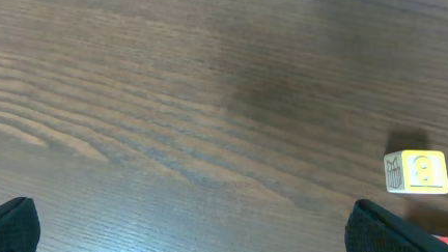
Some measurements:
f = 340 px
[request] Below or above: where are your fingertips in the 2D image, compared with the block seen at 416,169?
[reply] below
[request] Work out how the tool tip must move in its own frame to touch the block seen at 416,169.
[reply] 164 mm right, 80 mm down, 123 mm forward
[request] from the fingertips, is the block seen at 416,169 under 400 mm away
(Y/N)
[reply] Y
